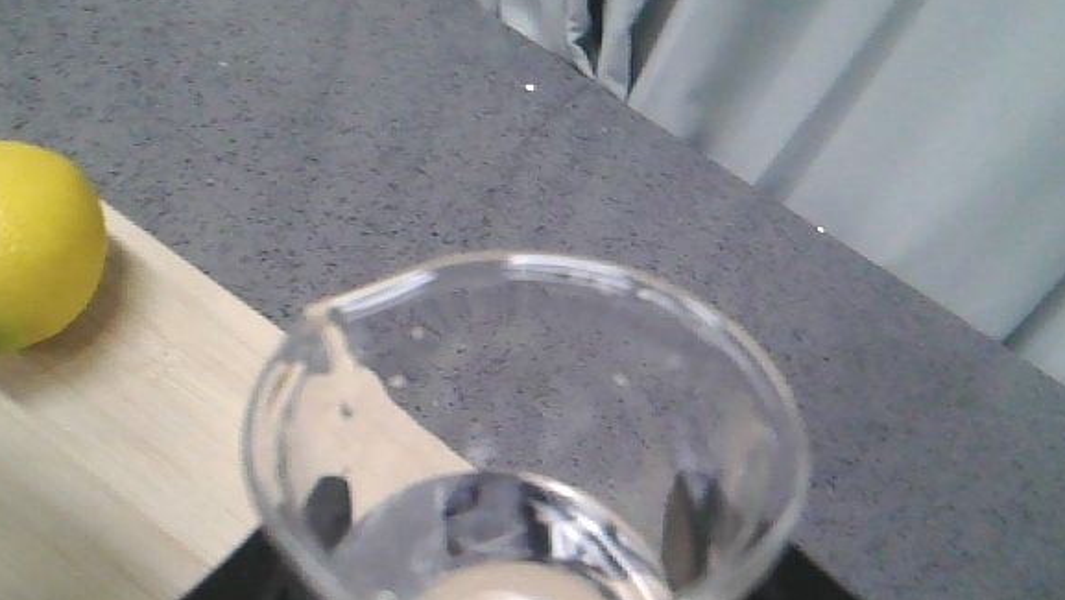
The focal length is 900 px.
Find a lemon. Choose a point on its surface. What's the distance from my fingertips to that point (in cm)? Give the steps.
Where the fingertips would meet: pixel (525, 540), depth: about 11.7 cm
Lemon: pixel (15, 235), depth: about 31.6 cm
Ahead = object depth - fingertip depth = 31.6 - 11.7 = 19.9 cm
Right of the fingertips: about -17.5 cm
Down from the fingertips: about -5.2 cm
Distance = sqrt(ahead^2 + right^2 + down^2) = sqrt(19.9^2 + (-17.5)^2 + (-5.2)^2) = 27.0 cm
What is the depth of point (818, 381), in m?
0.521
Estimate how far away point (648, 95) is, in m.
0.626
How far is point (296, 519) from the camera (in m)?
0.098
